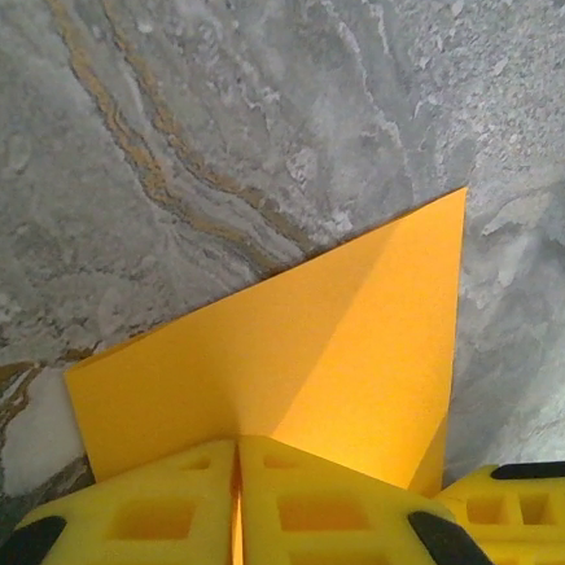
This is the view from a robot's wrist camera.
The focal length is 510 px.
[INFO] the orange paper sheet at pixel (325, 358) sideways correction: right 1.9 centimetres
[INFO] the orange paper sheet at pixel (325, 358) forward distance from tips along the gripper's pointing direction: 1.6 centimetres
